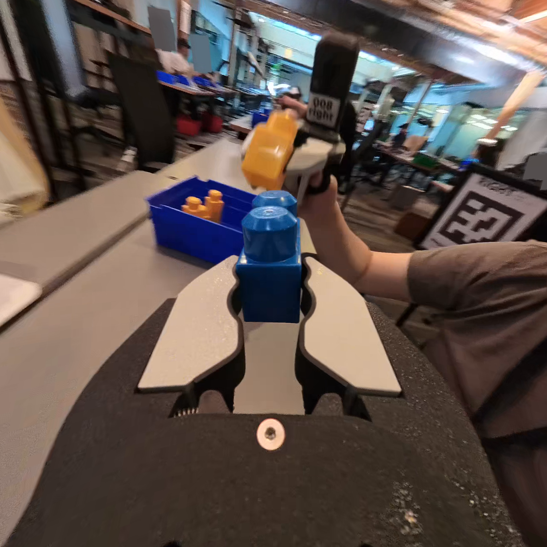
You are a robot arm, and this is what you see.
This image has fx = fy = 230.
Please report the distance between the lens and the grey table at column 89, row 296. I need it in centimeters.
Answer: I'd estimate 35.4cm.
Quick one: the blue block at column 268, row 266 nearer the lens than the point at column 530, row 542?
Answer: yes
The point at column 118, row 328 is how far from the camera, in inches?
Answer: Approximately 12.9in.
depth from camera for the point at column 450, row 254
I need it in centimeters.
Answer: Its depth is about 41.7cm.
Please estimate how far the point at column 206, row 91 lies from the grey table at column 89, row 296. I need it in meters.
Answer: That's roughly 4.910m.
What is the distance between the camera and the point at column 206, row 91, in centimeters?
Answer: Roughly 398.0cm from the viewpoint.
